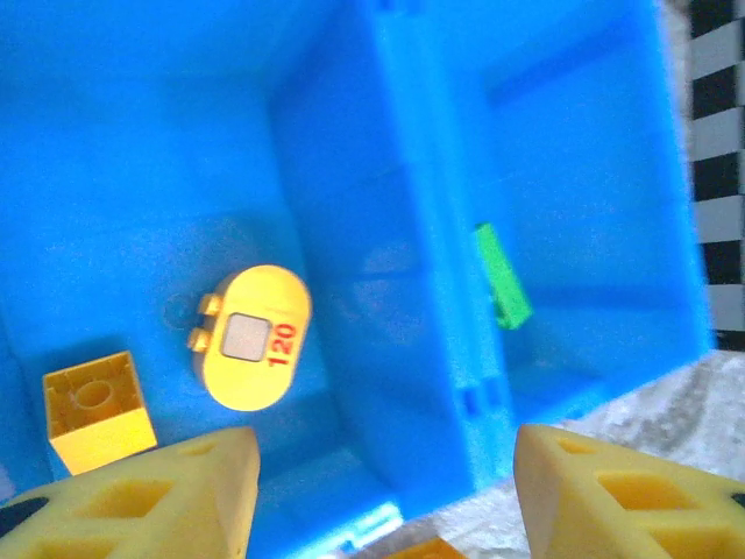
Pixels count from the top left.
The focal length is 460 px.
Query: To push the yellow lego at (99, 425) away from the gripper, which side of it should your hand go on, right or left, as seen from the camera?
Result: right
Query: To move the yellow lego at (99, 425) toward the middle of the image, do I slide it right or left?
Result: right
